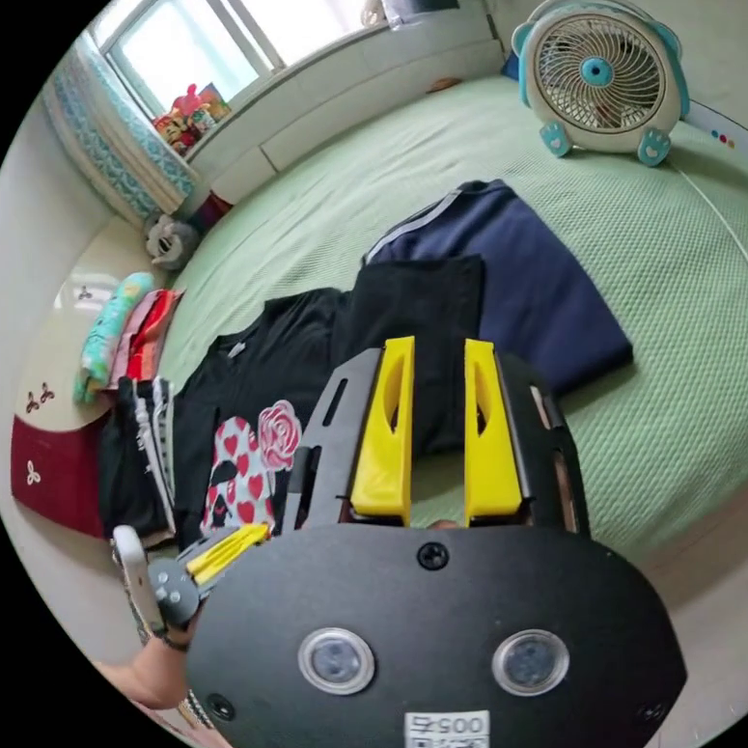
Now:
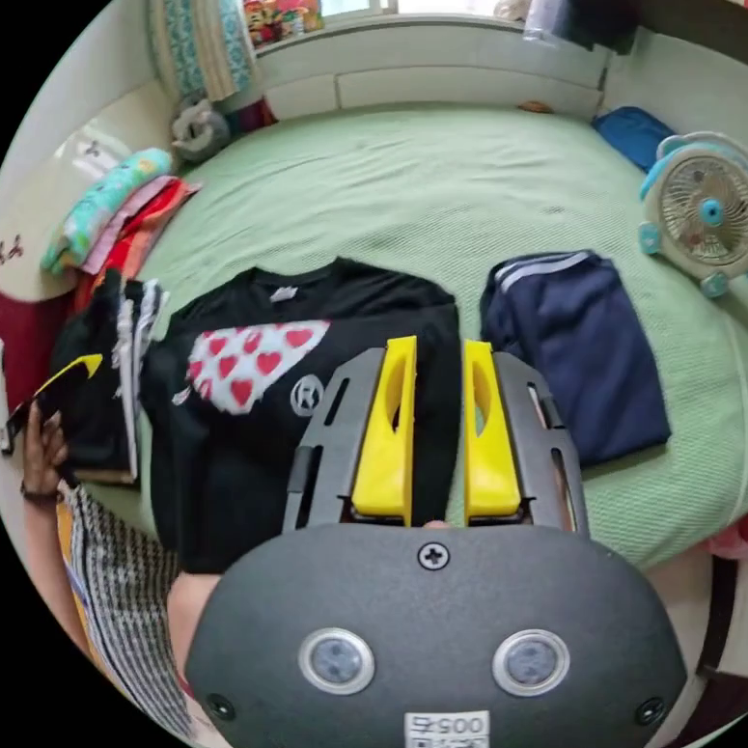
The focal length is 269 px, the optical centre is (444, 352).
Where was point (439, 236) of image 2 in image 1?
[341, 245]
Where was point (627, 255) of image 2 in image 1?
[533, 168]
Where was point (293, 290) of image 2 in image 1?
[242, 343]
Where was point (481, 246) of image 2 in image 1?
[372, 235]
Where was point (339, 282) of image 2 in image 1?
[269, 322]
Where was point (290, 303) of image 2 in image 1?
[241, 355]
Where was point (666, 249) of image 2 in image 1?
[578, 139]
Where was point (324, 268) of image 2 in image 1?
[260, 316]
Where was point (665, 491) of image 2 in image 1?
[650, 429]
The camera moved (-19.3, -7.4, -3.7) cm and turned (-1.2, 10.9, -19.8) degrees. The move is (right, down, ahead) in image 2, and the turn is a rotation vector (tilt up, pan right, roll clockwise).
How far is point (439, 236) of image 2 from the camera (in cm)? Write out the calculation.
Same point in image 1: (341, 245)
Lens distortion: too large to triangulate
Depth ≈ 47.2 cm
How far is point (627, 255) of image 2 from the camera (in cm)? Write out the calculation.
Same point in image 1: (533, 168)
Lens distortion: too large to triangulate
Depth ≈ 47.2 cm
